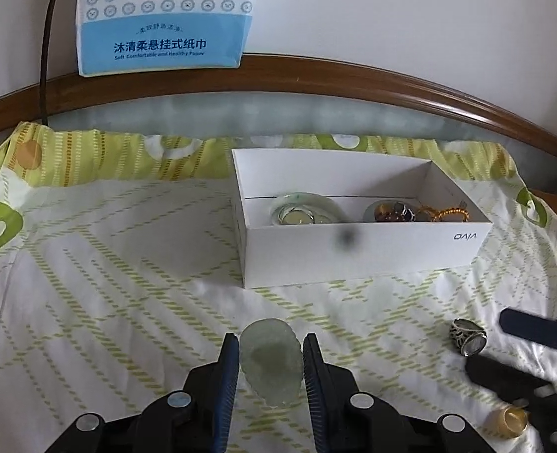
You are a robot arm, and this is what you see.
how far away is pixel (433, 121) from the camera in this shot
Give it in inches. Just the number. 15.3
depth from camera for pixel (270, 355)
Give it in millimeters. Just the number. 118
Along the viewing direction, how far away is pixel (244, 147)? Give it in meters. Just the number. 0.315
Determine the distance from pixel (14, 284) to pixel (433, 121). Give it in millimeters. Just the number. 511
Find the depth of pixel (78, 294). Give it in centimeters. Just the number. 15.8
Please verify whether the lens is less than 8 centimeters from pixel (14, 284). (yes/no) No
